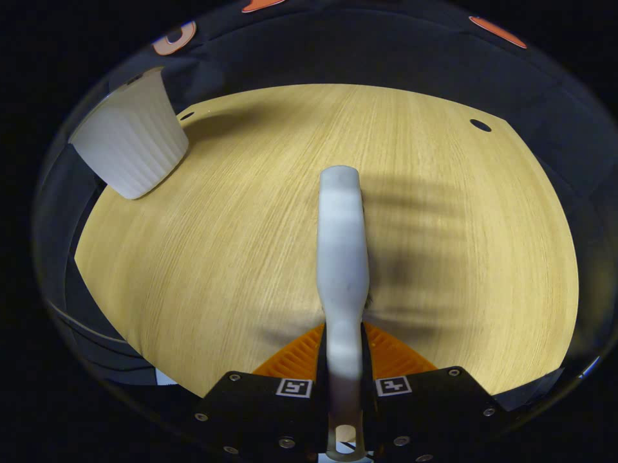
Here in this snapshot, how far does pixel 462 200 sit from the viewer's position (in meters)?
0.175

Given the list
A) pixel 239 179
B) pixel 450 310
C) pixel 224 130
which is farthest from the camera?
pixel 224 130

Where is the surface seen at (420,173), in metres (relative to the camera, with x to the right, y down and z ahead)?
(0.121, -0.075, 0.197)

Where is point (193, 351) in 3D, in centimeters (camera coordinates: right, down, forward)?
(-11.5, 12.5, 13.9)

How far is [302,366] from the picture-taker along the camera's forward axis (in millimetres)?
87

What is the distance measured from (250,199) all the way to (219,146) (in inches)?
6.39

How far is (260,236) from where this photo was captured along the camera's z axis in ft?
0.604

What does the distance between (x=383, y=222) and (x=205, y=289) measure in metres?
0.178

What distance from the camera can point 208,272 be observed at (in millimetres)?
176

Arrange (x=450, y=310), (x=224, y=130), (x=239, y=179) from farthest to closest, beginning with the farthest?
(x=224, y=130) → (x=239, y=179) → (x=450, y=310)

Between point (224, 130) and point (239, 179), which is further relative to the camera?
point (224, 130)

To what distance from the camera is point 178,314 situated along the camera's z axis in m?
0.159

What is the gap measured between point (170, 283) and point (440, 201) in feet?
0.977

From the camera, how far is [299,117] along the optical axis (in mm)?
291

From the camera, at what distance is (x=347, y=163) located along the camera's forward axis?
0.215m

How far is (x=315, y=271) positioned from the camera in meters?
0.162

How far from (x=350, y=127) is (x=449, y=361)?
1.097 feet

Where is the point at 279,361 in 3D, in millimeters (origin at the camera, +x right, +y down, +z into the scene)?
(-19, 80, 91)

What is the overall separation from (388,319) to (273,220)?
0.138 metres

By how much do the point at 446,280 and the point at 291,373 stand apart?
0.142m

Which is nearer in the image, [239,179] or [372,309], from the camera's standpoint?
[372,309]

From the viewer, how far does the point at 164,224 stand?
217 millimetres

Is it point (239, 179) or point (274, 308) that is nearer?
point (274, 308)
